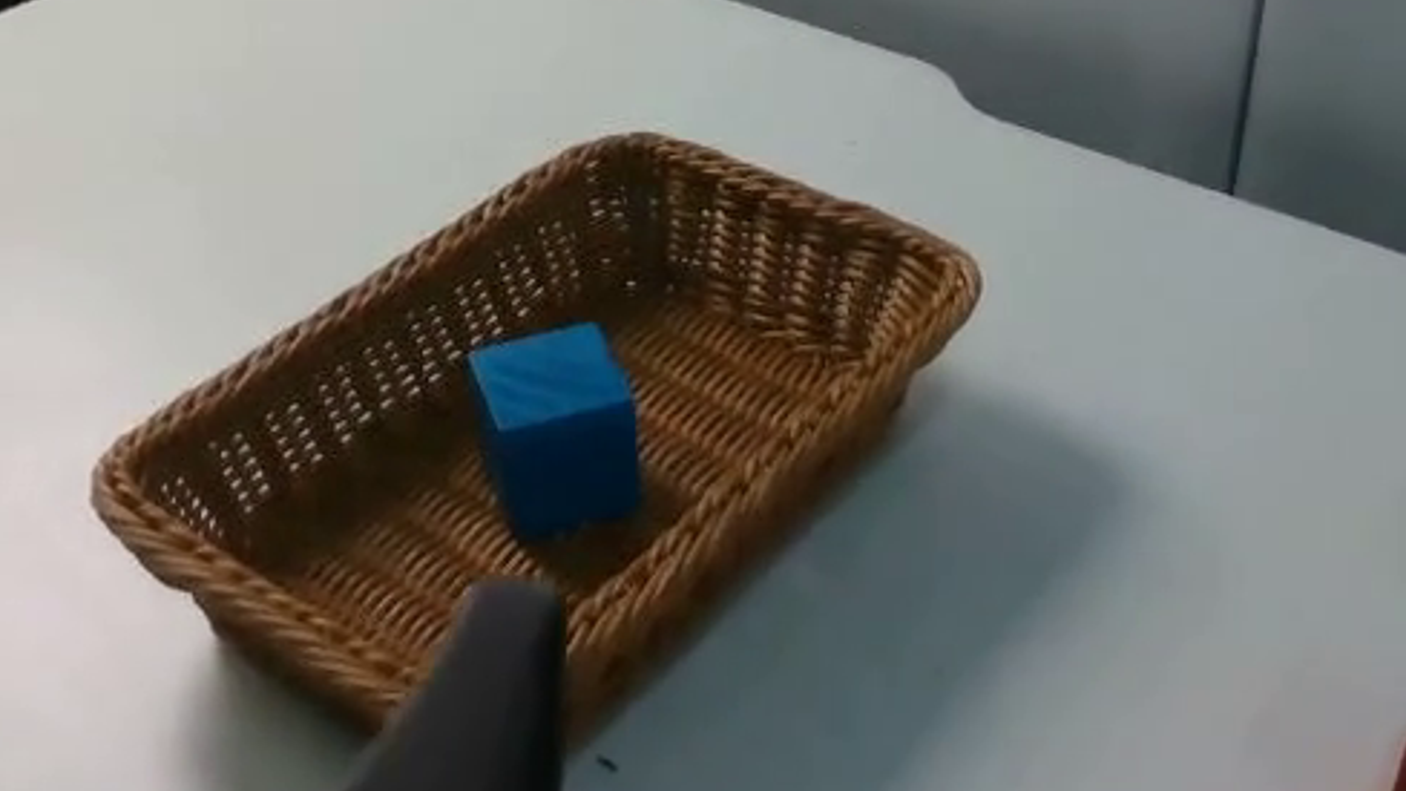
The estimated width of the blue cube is 5.5 centimetres.
